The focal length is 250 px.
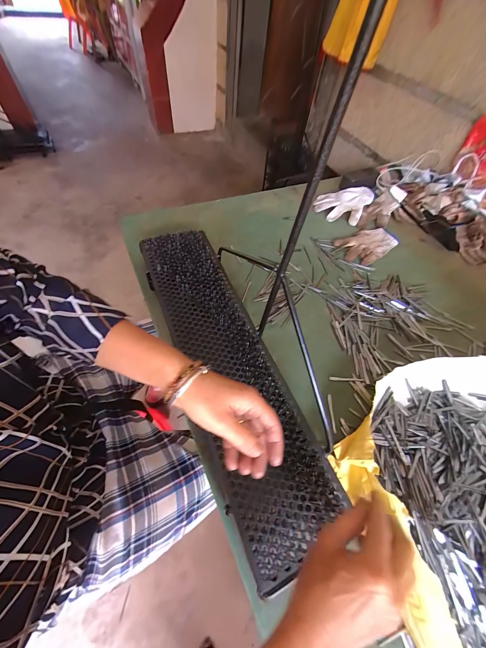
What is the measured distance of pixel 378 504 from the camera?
256 millimetres

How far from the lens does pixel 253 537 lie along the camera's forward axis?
0.304m

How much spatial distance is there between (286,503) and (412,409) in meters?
0.292

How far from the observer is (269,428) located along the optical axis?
0.906 feet

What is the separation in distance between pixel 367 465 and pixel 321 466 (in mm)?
67

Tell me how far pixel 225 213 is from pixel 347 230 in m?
0.373

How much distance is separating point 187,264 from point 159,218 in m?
0.272

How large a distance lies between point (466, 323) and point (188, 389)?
67.8 centimetres

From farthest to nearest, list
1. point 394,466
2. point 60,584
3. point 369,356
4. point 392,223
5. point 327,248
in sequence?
point 392,223 → point 327,248 → point 369,356 → point 394,466 → point 60,584

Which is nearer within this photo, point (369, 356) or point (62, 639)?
point (369, 356)

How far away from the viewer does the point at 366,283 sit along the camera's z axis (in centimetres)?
64.4

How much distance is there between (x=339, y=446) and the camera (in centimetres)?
38.8

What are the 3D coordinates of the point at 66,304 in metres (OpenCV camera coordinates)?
(-0.198, -0.021, 0.283)

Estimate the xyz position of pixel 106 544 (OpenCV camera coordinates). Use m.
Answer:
(-0.187, 0.303, 0.347)

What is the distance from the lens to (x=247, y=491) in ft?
1.063

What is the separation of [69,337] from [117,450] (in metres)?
0.233

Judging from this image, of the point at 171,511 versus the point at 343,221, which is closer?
the point at 171,511

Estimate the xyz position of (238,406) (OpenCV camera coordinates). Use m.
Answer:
(-0.005, 0.084, 0.257)

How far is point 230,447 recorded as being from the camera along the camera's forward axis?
0.284 meters

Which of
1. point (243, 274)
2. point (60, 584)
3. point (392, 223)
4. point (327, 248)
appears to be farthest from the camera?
point (392, 223)

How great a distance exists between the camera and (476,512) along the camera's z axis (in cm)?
37.4

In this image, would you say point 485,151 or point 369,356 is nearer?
point 369,356

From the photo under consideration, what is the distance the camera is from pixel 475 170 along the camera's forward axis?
794 millimetres
